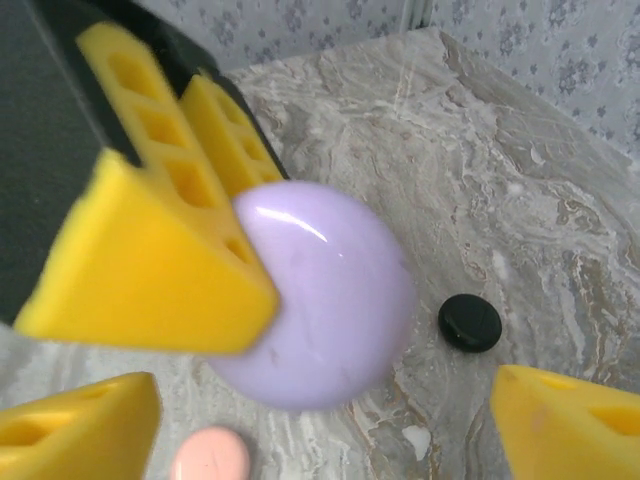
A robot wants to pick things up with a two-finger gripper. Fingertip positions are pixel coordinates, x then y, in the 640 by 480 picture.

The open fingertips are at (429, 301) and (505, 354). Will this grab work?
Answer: Yes

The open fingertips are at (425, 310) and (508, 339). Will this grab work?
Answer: Yes

